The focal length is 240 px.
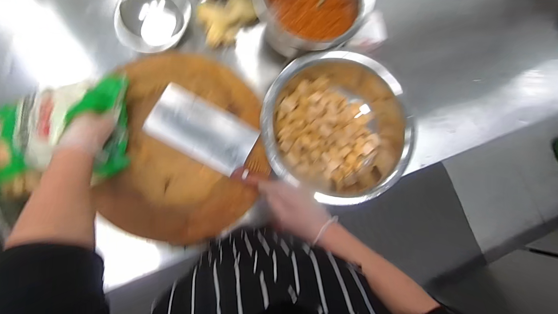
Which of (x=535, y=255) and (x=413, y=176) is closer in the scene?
(x=413, y=176)

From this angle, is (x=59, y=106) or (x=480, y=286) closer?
(x=59, y=106)

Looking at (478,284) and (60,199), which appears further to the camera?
(478,284)

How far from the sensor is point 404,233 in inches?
61.33

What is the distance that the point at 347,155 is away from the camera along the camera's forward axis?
0.63 m

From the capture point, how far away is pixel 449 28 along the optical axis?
0.84m

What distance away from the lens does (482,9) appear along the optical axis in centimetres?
76.7

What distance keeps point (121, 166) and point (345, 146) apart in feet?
1.66

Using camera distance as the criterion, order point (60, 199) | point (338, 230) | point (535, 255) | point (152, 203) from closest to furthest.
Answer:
1. point (60, 199)
2. point (338, 230)
3. point (152, 203)
4. point (535, 255)

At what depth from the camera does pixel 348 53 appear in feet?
1.83

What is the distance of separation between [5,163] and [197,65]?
1.380 feet

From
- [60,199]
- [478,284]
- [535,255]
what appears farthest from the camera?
[478,284]

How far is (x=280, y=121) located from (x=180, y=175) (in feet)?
0.88

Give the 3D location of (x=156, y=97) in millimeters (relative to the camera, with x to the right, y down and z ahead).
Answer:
(-267, -130, 529)

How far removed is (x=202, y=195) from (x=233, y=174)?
0.08 meters

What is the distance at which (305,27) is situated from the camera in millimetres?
610

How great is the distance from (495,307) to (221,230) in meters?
1.77

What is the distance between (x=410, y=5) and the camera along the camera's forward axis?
889mm

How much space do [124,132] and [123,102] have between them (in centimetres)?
5.9

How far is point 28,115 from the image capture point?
0.44m

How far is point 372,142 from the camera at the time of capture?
641 millimetres

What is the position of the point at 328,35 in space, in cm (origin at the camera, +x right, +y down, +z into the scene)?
(12.2, -29.9, 60.0)

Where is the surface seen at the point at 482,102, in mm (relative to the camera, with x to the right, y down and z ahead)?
(637, -172, 761)
